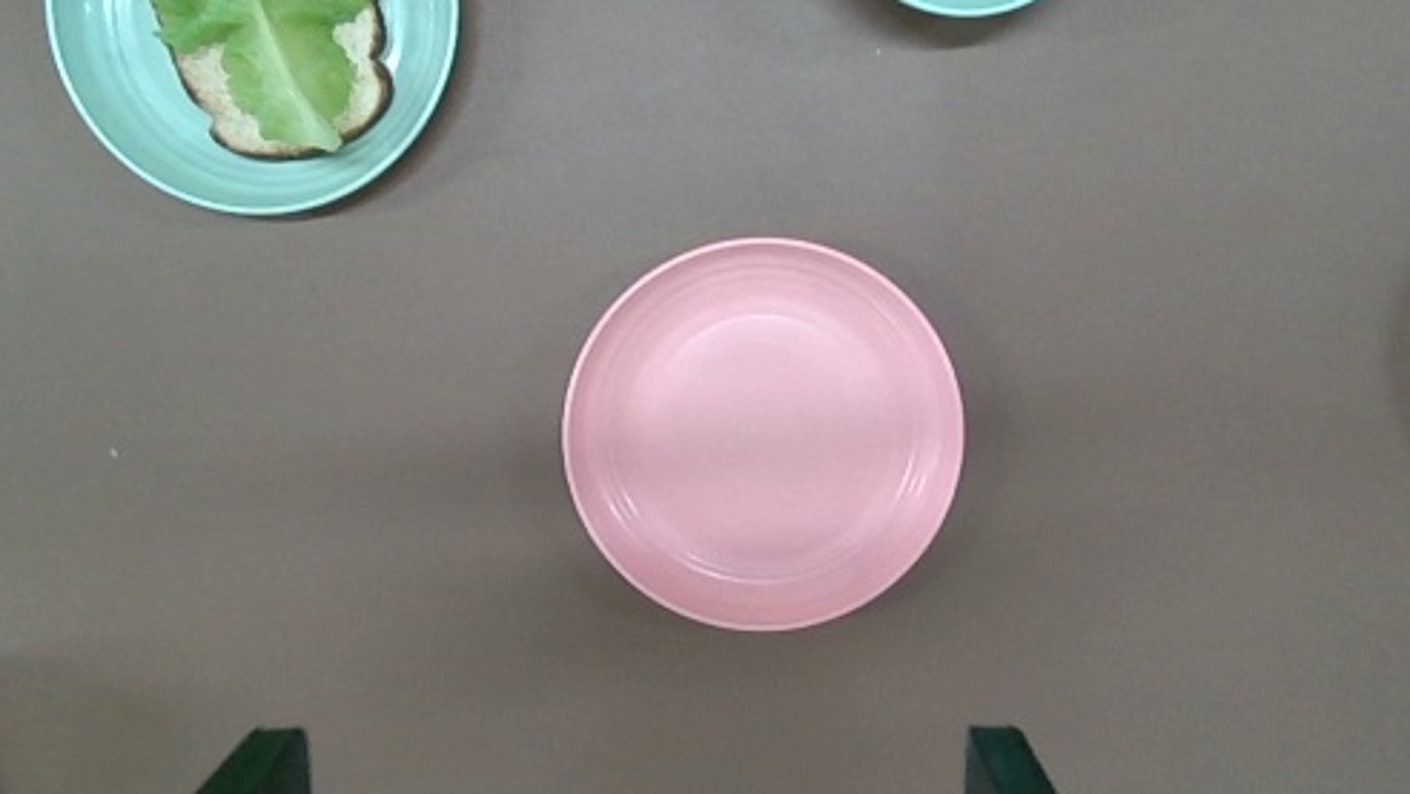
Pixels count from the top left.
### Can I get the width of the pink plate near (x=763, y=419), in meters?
0.197 meters

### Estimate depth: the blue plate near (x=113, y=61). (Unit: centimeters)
55.1 centimeters

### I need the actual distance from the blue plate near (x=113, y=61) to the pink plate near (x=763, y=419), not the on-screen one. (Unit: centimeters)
37.2 centimeters

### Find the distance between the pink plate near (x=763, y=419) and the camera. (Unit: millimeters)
568 millimeters

